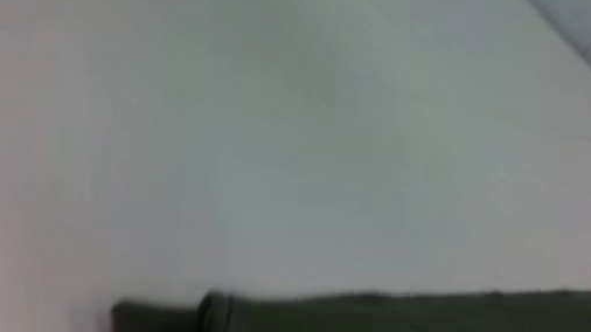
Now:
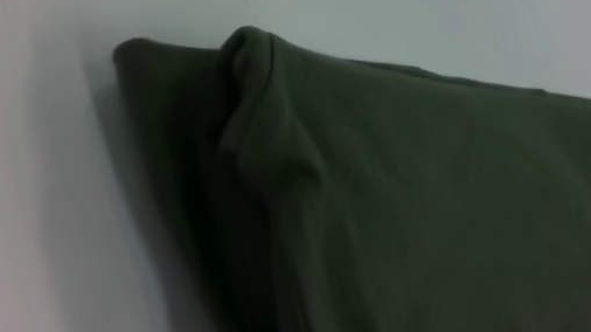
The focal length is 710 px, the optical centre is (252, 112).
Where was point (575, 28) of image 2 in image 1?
[525, 232]
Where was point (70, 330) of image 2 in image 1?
out of view
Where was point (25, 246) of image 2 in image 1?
out of view
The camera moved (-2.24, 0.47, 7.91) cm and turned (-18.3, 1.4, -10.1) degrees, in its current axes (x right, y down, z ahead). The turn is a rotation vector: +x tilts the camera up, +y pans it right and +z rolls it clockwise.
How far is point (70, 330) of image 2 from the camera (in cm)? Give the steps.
Same point in image 1: out of view, so can't triangulate
Depth ≈ 17.2 cm
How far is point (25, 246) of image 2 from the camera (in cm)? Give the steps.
Same point in image 1: out of view, so can't triangulate
Depth ≈ 17.4 cm
